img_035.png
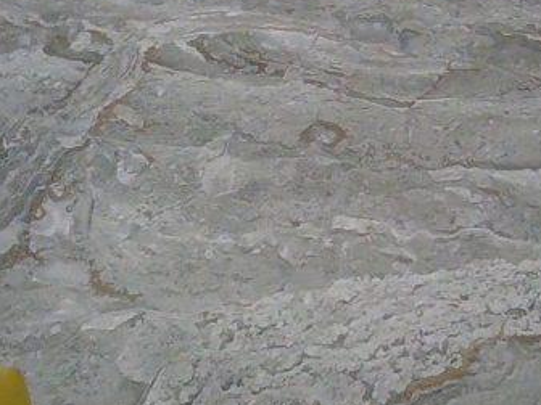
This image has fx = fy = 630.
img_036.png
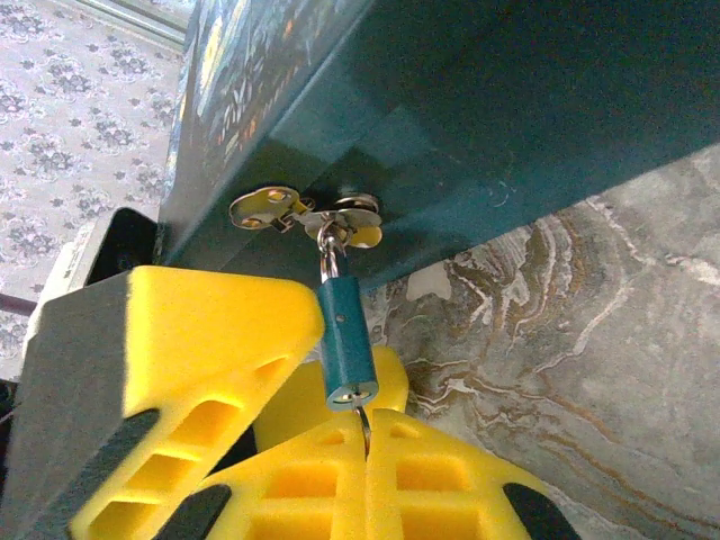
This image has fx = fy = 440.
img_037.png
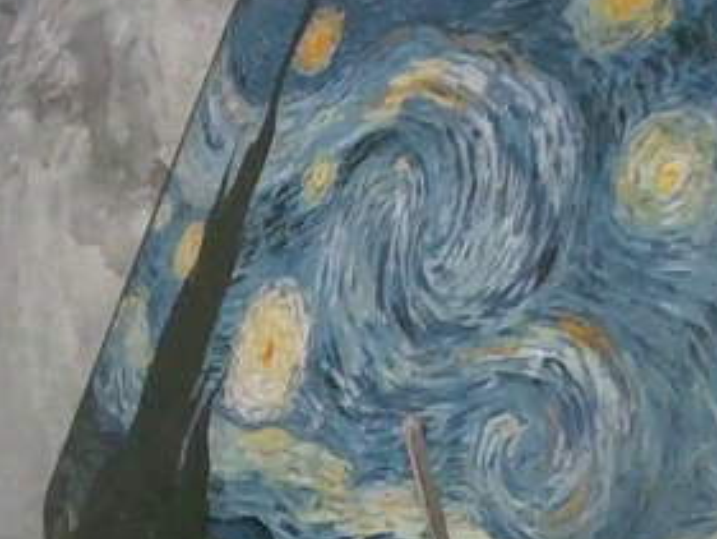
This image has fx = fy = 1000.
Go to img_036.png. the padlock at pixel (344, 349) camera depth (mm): 89
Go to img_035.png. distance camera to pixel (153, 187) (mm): 201
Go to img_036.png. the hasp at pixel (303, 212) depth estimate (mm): 100
